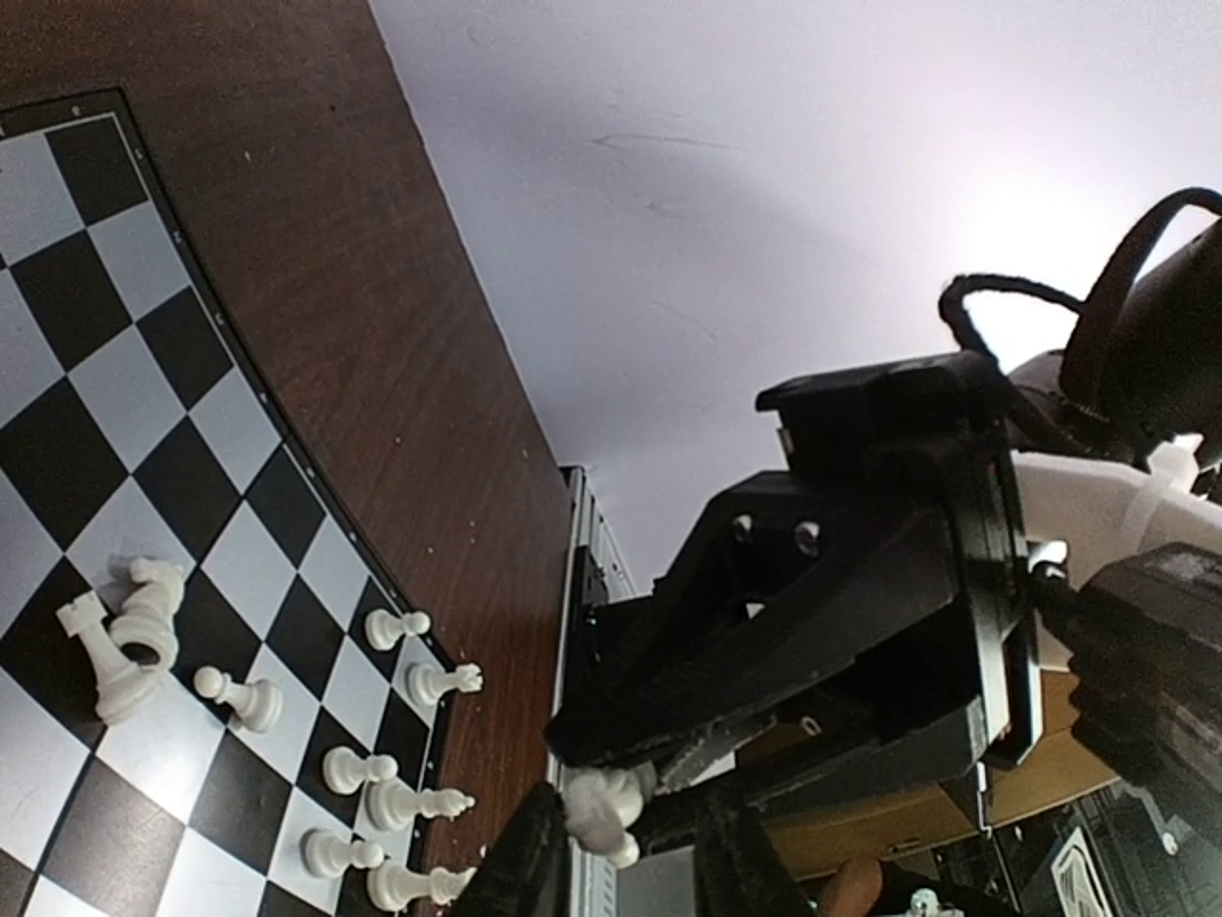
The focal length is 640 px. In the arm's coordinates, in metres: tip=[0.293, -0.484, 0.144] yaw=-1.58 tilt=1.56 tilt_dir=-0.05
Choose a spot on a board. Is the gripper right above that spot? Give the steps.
Board: pixel (149, 444)
Going straight down, the gripper lands at: (636, 810)
Gap right in the picture ≈ -0.075 m
Gap up in the picture ≈ 0.070 m
Picture right, in the arm's axes = (cos(yaw), sin(yaw)) = (cos(-1.58), sin(-1.58)) = (-0.009, -1.000)
Picture up, in the arm's axes = (-sin(yaw), cos(yaw)) = (1.000, -0.009)
Move = gap right × picture right + gap up × picture up = -0.075 × (-0.009, -1.000) + 0.070 × (1.000, -0.009) = (0.071, 0.074) m
New position = tip + move = (0.293, -0.484) + (0.071, 0.074) = (0.364, -0.410) m
Distance to move = √(0.071² + 0.074²) = 0.103 m
Lined up (within 0.02 m)? 0.103 ≥ 0.02, so no
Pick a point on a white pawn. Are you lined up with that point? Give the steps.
White pawn: pixel (256, 702)
Going straight down, the gripper lands at: (636, 810)
Gap right in the picture ≈ 0.001 m
Gap up in the picture ≈ 0.049 m
Picture right, in the arm's axes = (cos(yaw), sin(yaw)) = (cos(-1.58), sin(-1.58)) = (-0.009, -1.000)
Picture up, in the arm's axes = (-sin(yaw), cos(yaw)) = (1.000, -0.009)
Move = gap right × picture right + gap up × picture up = 0.001 × (-0.009, -1.000) + 0.049 × (1.000, -0.009) = (0.049, -0.001) m
New position = tip + move = (0.293, -0.484) + (0.049, -0.001) = (0.342, -0.485) m
Distance to move = √(0.049² + (-0.001)²) = 0.049 m
Lined up (within 0.02 m)? 0.049 ≥ 0.02, so no
